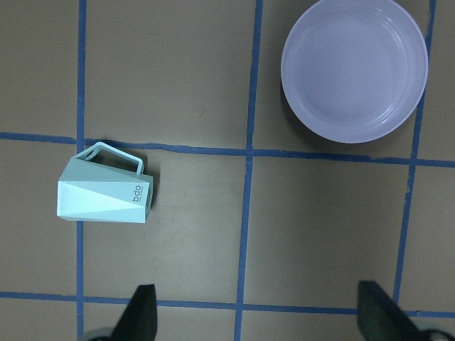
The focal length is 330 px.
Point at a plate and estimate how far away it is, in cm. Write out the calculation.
Position in the image: (354, 60)
Opposite edges: (281, 71), (427, 71)
Size in pixels = 427 − 281 = 146 px
Physical size ≈ 19.9 cm
Distance from the camera = focal length × physical size / size in pixels = 330 × 19.9 / 146 = 45.0 cm
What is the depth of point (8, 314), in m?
0.504
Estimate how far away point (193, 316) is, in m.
0.511
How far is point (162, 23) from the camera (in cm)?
45.5
